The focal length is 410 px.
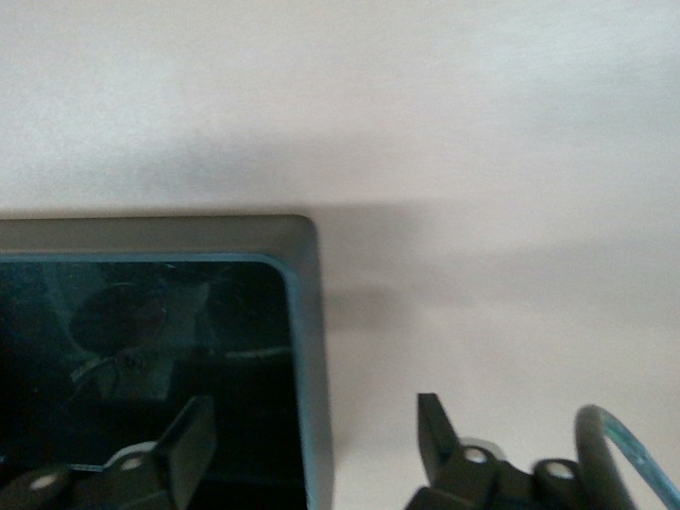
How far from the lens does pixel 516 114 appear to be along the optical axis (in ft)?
0.748

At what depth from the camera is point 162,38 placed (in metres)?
0.238

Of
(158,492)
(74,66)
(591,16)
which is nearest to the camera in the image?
(158,492)

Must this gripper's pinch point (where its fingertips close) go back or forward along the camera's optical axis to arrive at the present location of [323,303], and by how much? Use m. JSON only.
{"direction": "forward", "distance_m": 0.115}

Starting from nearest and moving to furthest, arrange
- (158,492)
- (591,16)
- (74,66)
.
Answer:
1. (158,492)
2. (591,16)
3. (74,66)

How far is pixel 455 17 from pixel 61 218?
0.920 ft

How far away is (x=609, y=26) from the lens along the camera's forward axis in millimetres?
209

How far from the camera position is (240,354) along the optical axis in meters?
0.284

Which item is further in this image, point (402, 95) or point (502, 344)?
point (502, 344)

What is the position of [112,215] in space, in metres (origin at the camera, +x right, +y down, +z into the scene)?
(-0.157, -0.028, 0.279)

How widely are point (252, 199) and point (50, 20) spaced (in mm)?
154

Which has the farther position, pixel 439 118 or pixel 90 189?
pixel 90 189

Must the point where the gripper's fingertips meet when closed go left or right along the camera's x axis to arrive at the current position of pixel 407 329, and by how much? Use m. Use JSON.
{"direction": "right", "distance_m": 0.055}

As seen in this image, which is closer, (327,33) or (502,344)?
(327,33)

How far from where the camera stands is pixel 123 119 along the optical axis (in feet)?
0.842

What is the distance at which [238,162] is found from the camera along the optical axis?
257mm

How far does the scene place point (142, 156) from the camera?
263mm

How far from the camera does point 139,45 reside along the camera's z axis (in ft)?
0.790

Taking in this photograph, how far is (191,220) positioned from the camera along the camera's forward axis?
0.824ft

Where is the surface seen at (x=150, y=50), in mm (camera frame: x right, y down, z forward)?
(-114, -122, 241)

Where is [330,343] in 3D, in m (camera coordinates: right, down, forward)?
(-0.008, 0.062, 0.291)

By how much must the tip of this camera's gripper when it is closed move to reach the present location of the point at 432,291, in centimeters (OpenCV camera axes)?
(7.0, -3.7, 10.6)

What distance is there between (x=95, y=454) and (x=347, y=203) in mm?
288

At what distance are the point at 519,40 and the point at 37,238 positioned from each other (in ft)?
0.912

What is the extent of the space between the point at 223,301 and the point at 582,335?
23.6cm

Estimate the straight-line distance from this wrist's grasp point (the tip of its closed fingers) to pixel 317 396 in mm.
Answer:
56

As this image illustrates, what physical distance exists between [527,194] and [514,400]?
14.6 centimetres
